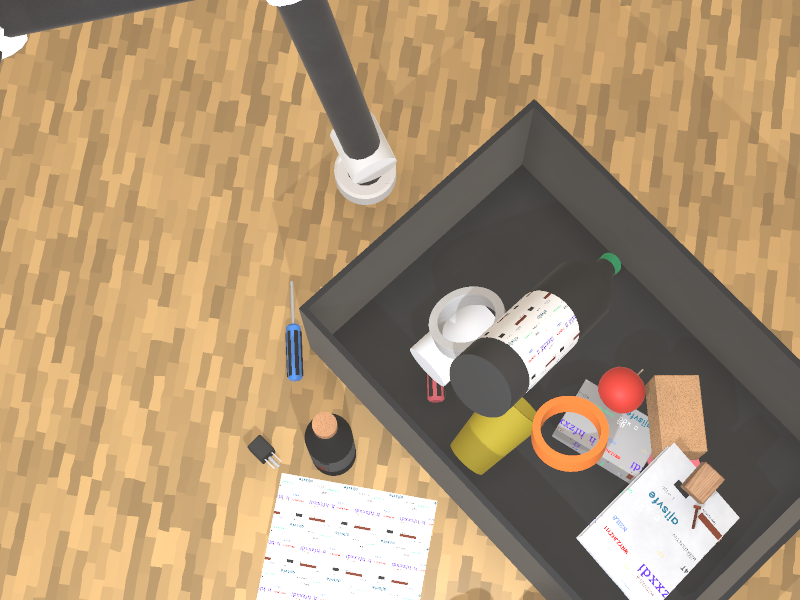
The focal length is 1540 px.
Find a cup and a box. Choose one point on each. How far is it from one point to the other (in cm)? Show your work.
Cup: at (493, 436), depth: about 196.5 cm
Box: at (676, 414), depth: about 194.9 cm
Difference in the image plane: about 23.2 cm
Depth difference = 196.5 - 194.9 = 1.6 cm
Distance = sqrt(difference in the image plane^2 + depth difference^2) = sqrt(23.2^2 + 1.6^2) = 23.3 cm
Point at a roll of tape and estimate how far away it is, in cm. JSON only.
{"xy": [454, 305], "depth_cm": 197.8}
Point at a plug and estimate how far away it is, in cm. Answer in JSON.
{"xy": [263, 451], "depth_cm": 202.0}
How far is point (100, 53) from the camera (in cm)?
220.2
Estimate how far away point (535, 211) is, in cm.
213.6
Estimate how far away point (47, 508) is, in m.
2.041
